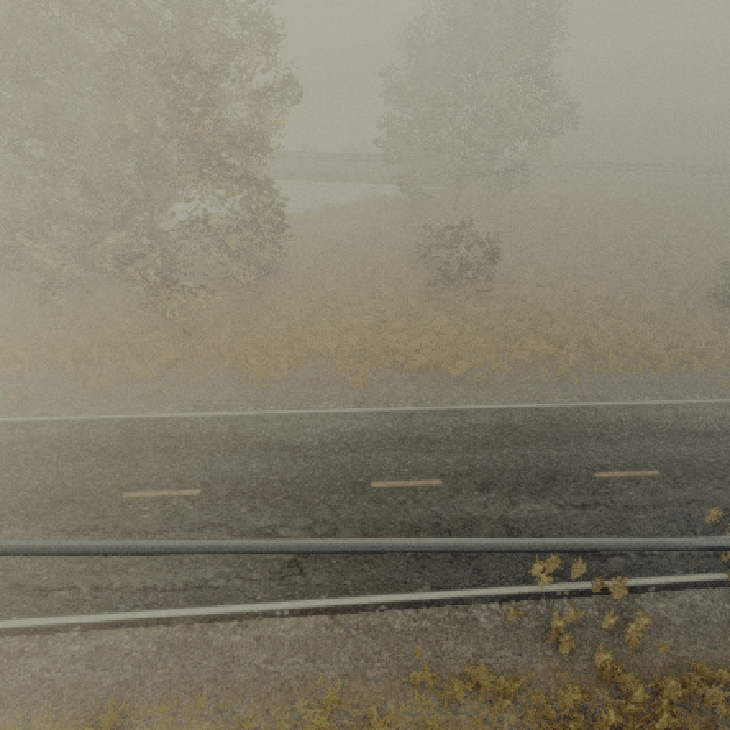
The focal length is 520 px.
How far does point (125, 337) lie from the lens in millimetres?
21610

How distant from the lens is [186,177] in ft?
57.6

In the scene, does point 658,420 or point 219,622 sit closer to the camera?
point 219,622

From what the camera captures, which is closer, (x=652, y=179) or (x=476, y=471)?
(x=476, y=471)

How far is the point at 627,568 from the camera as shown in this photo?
48.2 ft

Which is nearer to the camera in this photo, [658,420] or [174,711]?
[174,711]

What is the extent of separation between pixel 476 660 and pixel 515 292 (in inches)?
753

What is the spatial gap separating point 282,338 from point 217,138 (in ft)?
27.8

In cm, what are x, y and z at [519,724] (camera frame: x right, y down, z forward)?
(339, 792, 1161)

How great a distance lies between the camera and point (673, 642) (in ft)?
43.6

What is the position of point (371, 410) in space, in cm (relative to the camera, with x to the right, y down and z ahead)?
(23, 169, 1928)

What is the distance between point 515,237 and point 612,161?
23.0 metres

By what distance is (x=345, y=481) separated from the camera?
1638 centimetres

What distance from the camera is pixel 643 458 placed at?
59.2ft

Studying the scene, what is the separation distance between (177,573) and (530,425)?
41.3 ft

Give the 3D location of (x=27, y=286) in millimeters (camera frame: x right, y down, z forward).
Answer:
(-13808, -3215, 21245)

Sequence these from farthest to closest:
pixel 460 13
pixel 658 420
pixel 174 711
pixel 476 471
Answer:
pixel 460 13 → pixel 658 420 → pixel 476 471 → pixel 174 711

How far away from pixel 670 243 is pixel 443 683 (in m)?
32.0

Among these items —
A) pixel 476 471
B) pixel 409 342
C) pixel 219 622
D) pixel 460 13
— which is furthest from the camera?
pixel 460 13

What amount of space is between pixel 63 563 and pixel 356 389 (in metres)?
11.1

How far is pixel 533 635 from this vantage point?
13.2m

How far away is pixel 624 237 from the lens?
1335 inches
